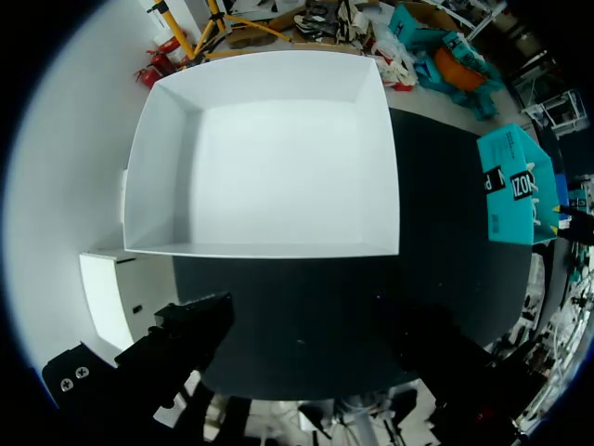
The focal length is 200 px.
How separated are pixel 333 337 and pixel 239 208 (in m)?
0.309

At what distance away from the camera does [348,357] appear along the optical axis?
0.351m

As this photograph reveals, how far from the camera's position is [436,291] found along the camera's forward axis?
35.4cm

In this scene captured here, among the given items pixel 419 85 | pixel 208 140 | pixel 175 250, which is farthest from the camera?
pixel 419 85

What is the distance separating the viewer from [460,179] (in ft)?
1.152

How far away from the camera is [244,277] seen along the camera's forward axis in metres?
0.343

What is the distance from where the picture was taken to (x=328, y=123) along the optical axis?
34.0 cm

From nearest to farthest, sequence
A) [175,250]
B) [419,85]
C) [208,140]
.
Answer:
1. [175,250]
2. [208,140]
3. [419,85]

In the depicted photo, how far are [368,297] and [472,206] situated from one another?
349 millimetres

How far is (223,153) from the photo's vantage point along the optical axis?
0.336 meters

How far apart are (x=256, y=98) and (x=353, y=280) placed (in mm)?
407

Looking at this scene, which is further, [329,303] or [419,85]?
[419,85]

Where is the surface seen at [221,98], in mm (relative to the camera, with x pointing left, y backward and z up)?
(171, -304, 268)

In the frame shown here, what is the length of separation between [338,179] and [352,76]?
0.197m

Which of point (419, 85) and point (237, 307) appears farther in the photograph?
point (419, 85)

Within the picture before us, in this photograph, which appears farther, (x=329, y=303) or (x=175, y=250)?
(x=329, y=303)

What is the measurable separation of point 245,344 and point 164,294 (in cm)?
92.1

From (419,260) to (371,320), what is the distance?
0.508 feet

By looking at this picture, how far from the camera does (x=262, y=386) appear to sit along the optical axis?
34.9 centimetres

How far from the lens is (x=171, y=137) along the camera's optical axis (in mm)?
292

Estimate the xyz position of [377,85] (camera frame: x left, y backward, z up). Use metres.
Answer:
(-0.104, -0.214, 0.209)

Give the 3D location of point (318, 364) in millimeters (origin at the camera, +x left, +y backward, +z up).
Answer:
(-28, -350, -289)

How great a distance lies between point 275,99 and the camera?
33.5 cm
